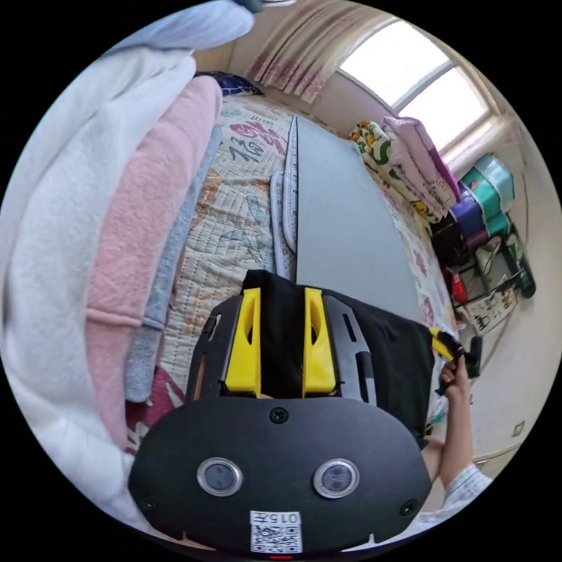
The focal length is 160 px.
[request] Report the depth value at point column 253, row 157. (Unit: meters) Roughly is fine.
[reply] Estimated at 0.36 meters.
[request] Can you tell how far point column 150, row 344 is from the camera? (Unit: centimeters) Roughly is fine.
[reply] About 12 centimeters.
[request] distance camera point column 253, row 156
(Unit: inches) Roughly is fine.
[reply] Point column 253, row 156 sits about 14 inches away.
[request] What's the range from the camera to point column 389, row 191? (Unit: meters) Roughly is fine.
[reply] Estimated at 0.99 meters.
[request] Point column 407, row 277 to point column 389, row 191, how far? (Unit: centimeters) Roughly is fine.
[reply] Looks like 94 centimeters.
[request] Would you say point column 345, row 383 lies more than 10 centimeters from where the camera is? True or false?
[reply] False
